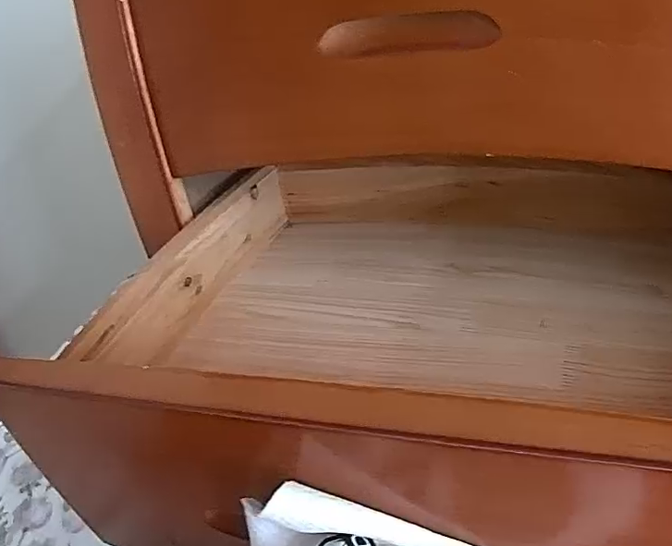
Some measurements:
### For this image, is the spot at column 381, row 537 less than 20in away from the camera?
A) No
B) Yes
B

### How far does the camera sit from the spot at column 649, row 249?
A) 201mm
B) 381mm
B

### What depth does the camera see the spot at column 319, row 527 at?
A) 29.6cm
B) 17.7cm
B

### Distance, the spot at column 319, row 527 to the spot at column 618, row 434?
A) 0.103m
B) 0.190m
A

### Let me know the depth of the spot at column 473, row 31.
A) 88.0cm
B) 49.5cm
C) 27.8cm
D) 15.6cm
C

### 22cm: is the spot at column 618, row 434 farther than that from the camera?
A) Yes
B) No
B

